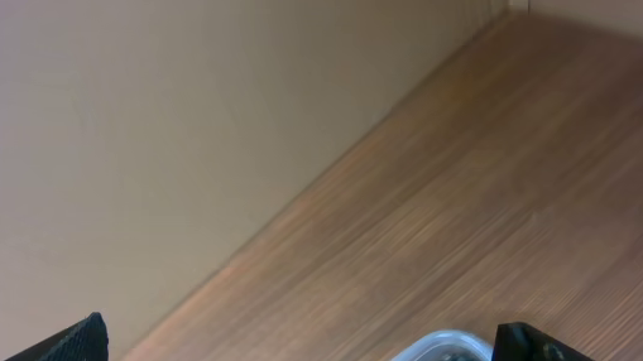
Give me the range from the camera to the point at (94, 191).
0.437 m
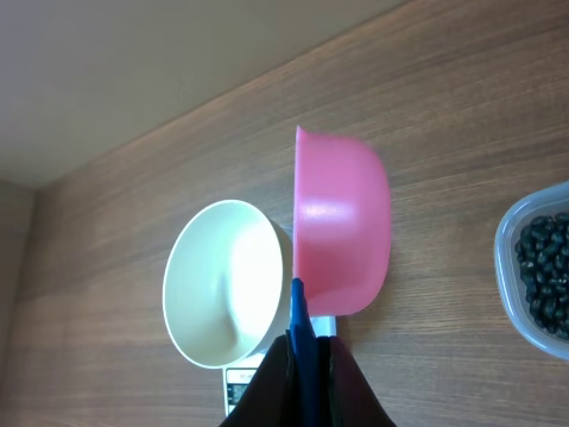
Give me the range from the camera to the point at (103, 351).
0.663 m
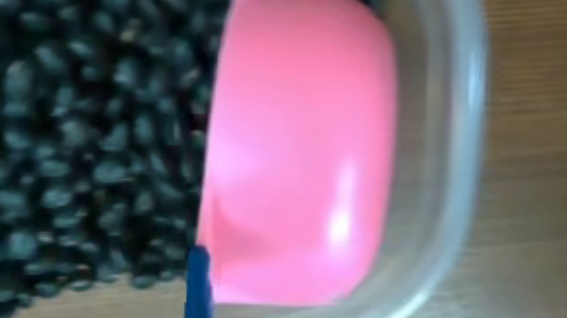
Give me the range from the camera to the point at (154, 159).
0.164 m
